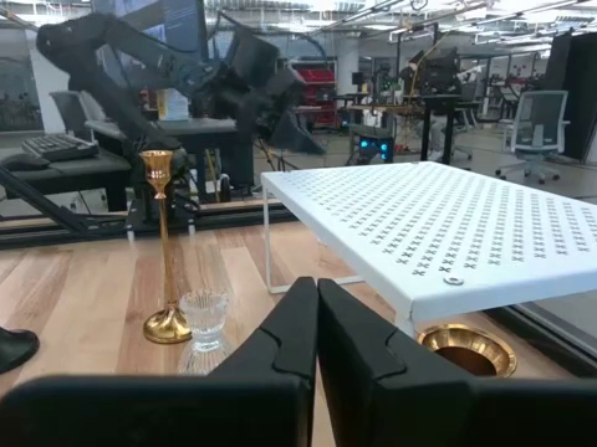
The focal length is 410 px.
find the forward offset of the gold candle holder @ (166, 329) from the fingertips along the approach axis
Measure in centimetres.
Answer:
26.3 centimetres in the pointing direction.
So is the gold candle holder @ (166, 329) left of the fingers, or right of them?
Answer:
Pretty sure it's left.
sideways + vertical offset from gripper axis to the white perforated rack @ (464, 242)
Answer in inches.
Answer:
You'd move 4.1 inches to the right and 1.6 inches down.
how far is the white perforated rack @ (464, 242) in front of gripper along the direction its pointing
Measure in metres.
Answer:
0.135 metres along the approach axis.
